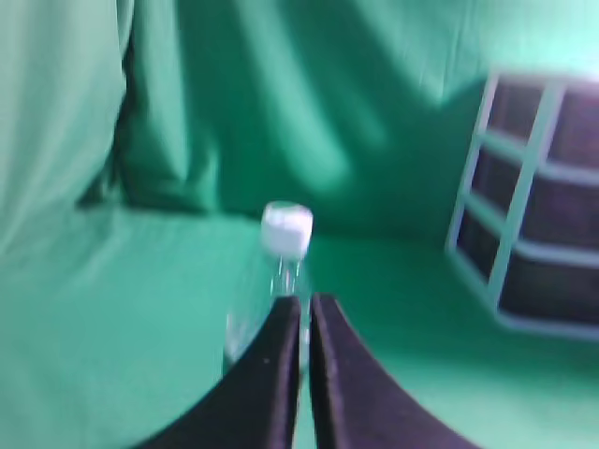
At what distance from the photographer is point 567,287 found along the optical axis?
55.6cm

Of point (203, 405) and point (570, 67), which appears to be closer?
point (203, 405)

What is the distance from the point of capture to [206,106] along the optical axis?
0.702 meters

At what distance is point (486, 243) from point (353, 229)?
8.28 inches

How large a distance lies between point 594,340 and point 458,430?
29.6 centimetres

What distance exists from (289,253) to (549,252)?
400mm

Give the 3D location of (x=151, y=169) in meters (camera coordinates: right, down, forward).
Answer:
(-0.233, -0.062, 0.725)

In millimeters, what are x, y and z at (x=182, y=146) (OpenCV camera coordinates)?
(-183, -98, 719)

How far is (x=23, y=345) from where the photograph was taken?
42.7 cm

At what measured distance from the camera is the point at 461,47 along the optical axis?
66.4 centimetres

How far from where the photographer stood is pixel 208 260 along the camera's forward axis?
2.137ft

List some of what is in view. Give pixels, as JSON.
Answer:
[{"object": "water bottle", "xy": [280, 258]}]

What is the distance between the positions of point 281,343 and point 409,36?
0.652 metres

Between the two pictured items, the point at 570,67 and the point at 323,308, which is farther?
the point at 570,67

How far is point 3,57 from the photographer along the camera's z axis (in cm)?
50.0

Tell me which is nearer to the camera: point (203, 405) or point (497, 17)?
point (203, 405)

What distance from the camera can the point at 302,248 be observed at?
0.928 feet

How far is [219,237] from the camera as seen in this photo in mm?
738
